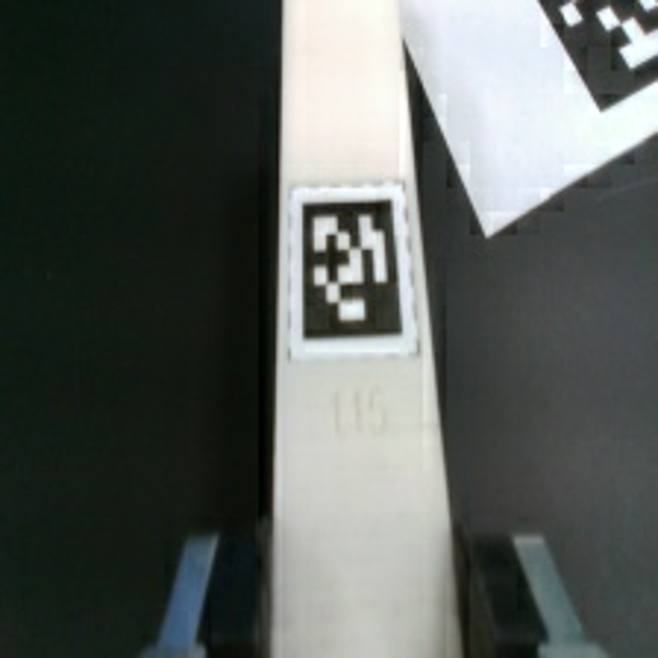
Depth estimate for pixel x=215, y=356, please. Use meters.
0.123 m.
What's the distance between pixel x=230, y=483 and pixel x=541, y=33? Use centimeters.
13.7 cm.
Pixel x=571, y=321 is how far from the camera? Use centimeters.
12.7 cm.
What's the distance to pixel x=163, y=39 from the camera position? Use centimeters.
16.3 cm.
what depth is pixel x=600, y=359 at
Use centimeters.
12.4 cm.
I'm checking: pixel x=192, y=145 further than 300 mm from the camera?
No.
